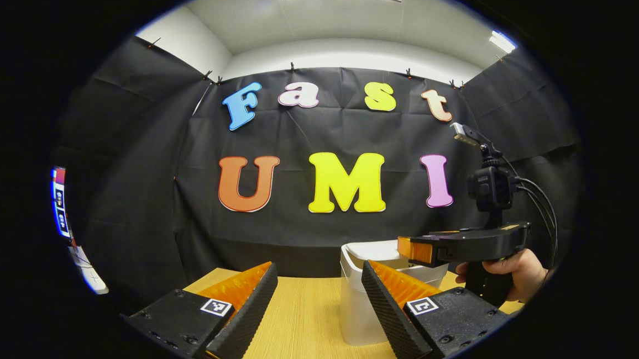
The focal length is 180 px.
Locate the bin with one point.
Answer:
(358, 313)

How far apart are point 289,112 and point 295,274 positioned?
835 millimetres

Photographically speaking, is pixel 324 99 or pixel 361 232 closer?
pixel 361 232

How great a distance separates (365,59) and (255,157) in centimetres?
99.7

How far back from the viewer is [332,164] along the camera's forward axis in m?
0.738

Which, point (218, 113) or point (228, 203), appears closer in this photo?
point (228, 203)

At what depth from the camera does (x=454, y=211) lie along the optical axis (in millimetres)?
673

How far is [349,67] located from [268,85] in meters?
0.499

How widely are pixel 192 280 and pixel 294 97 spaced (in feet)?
3.941

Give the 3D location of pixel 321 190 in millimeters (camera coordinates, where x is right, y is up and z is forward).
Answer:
(8, -50, 717)

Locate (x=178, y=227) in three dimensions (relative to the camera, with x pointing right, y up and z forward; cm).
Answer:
(-67.3, -24.2, 61.1)

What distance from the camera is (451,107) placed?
0.761m

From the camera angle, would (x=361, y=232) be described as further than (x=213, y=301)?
Yes

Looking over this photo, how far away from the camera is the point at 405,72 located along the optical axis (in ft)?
2.866

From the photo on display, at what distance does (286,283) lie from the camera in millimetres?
574

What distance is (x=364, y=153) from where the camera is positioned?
0.753 meters

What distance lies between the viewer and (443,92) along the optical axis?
789 millimetres

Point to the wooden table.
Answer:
(302,324)

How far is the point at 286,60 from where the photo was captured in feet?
2.923
